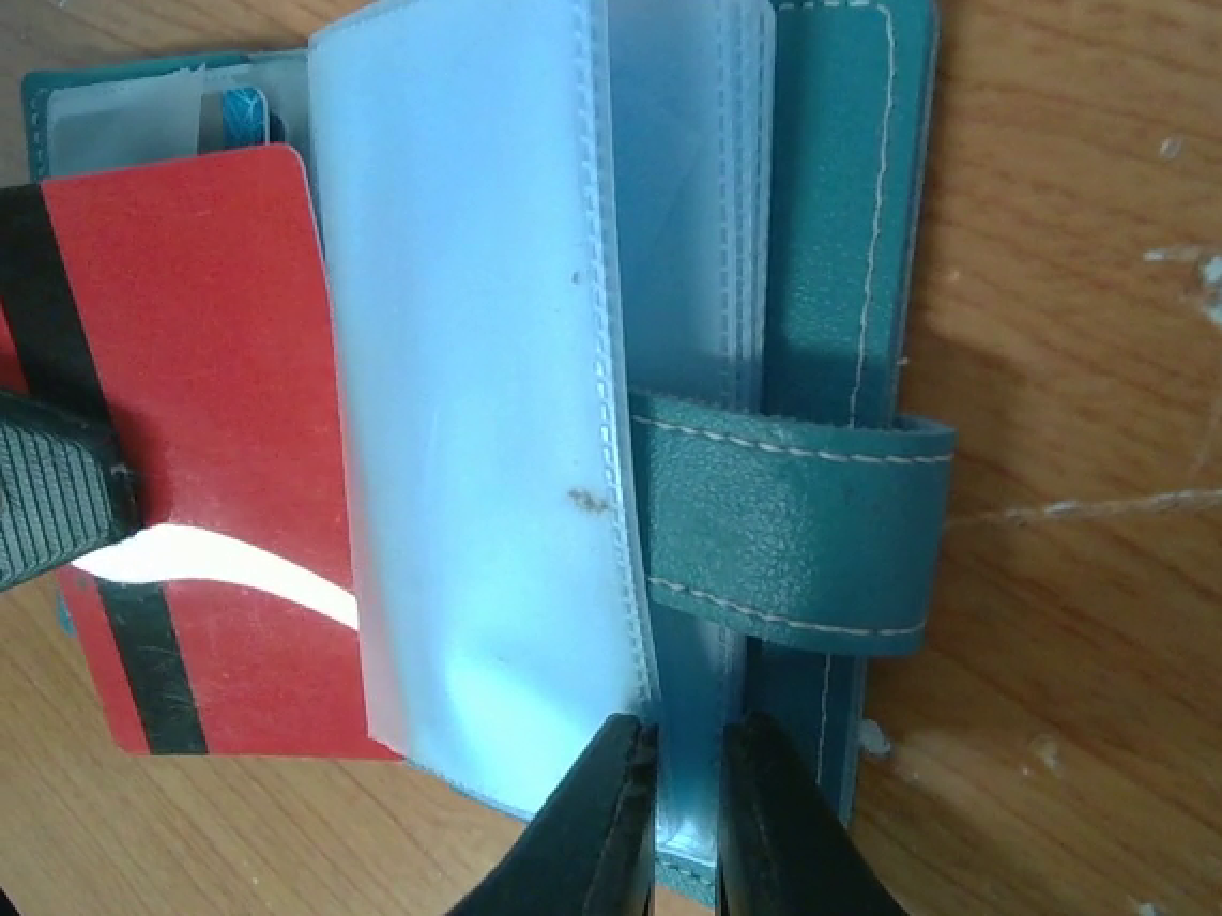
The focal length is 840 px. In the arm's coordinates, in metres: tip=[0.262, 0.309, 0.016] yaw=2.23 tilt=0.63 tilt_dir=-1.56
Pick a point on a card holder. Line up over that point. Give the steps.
Card holder: pixel (536, 133)
Where the gripper would land: (697, 747)
Gap right in the picture: about -0.006 m
Gap up in the picture: about 0.064 m
Picture right, in the arm's axes = (cos(yaw), sin(yaw)) = (cos(2.23), sin(2.23)) = (-0.612, 0.790)
Picture up, in the arm's axes = (-sin(yaw), cos(yaw)) = (-0.790, -0.612)
Move = gap right * picture right + gap up * picture up = -0.006 * (-0.612, 0.790) + 0.064 * (-0.790, -0.612) = (-0.047, -0.044) m
Goal = tip + move = (0.262, 0.309) + (-0.047, -0.044) = (0.215, 0.265) m
Distance to move = sqrt((-0.047)^2 + (-0.044)^2) = 0.064 m
Lined up to begin with (within 0.02 m)? 0.064 >= 0.02, so no
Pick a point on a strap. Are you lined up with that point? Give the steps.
Strap: pixel (797, 529)
Where the gripper would land: (697, 747)
Gap right in the picture: about 0.016 m
Gap up in the picture: about 0.028 m
Picture right, in the arm's axes = (cos(yaw), sin(yaw)) = (cos(2.23), sin(2.23)) = (-0.612, 0.790)
Picture up, in the arm's axes = (-sin(yaw), cos(yaw)) = (-0.790, -0.612)
Move = gap right * picture right + gap up * picture up = 0.016 * (-0.612, 0.790) + 0.028 * (-0.790, -0.612) = (-0.032, -0.004) m
Goal = tip + move = (0.262, 0.309) + (-0.032, -0.004) = (0.230, 0.305) m
Distance to move = sqrt((-0.032)^2 + (-0.004)^2) = 0.032 m
Lined up (within 0.02 m)? 0.032 >= 0.02, so no
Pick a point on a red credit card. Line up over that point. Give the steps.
Red credit card: pixel (163, 307)
Where the gripper would land: (697, 747)
Gap right in the picture: about -0.071 m
Gap up in the picture: about 0.052 m
Picture right, in the arm's axes = (cos(yaw), sin(yaw)) = (cos(2.23), sin(2.23)) = (-0.612, 0.790)
Picture up, in the arm's axes = (-sin(yaw), cos(yaw)) = (-0.790, -0.612)
Move = gap right * picture right + gap up * picture up = -0.071 * (-0.612, 0.790) + 0.052 * (-0.790, -0.612) = (0.002, -0.088) m
Goal = tip + move = (0.262, 0.309) + (0.002, -0.088) = (0.264, 0.221) m
Distance to move = sqrt(0.002^2 + (-0.088)^2) = 0.088 m
Lined up to begin with (within 0.02 m)? 0.088 >= 0.02, so no
